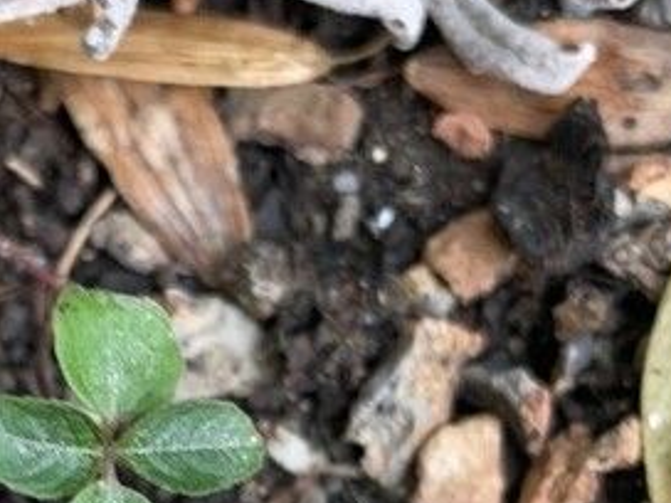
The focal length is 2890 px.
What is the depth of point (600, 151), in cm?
29.3
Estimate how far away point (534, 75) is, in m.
0.291
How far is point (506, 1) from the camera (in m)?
0.298
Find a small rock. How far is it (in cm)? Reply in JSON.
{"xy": [410, 398], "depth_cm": 29.4}
